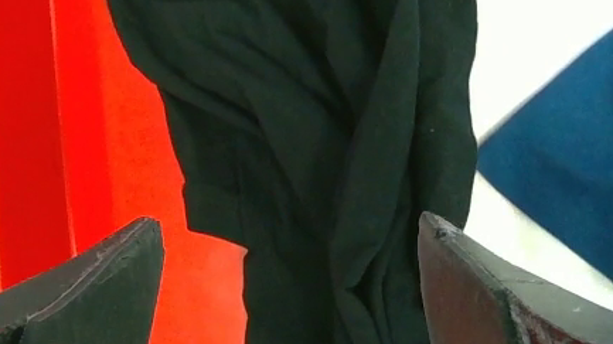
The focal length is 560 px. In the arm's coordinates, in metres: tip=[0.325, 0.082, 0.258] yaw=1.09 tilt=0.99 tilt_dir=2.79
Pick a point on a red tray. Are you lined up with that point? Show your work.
Red tray: pixel (9, 74)
Going straight down, the gripper lands at: (344, 224)
Gap right in the picture ≈ -0.235 m
Gap up in the picture ≈ 0.102 m
Picture right, in the arm's axes = (cos(yaw), sin(yaw)) = (cos(1.09), sin(1.09)) = (0.462, 0.887)
Picture up, in the arm's axes = (-sin(yaw), cos(yaw)) = (-0.887, 0.462)
Move = gap right × picture right + gap up × picture up = -0.235 × (0.462, 0.887) + 0.102 × (-0.887, 0.462) = (-0.199, -0.161) m
Target = tip + move = (0.325, 0.082) + (-0.199, -0.161) = (0.126, -0.079) m
Distance to move = √((-0.199)² + (-0.161)²) = 0.256 m
Lined up (within 0.02 m)? 0.256 ≥ 0.02, so no
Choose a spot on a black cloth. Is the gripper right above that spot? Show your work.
Black cloth: pixel (290, 74)
Going straight down, the gripper lands at: (344, 224)
Gap right in the picture ≈ -0.033 m
Gap up in the picture ≈ 0.088 m
Picture right, in the arm's axes = (cos(yaw), sin(yaw)) = (cos(1.09), sin(1.09)) = (0.462, 0.887)
Picture up, in the arm's axes = (-sin(yaw), cos(yaw)) = (-0.887, 0.462)
Move = gap right × picture right + gap up × picture up = -0.033 × (0.462, 0.887) + 0.088 × (-0.887, 0.462) = (-0.093, 0.011) m
Target = tip + move = (0.325, 0.082) + (-0.093, 0.011) = (0.232, 0.093) m
Distance to move = √((-0.093)² + 0.011²) = 0.094 m
Lined up (within 0.02 m)? 0.094 ≥ 0.02, so no
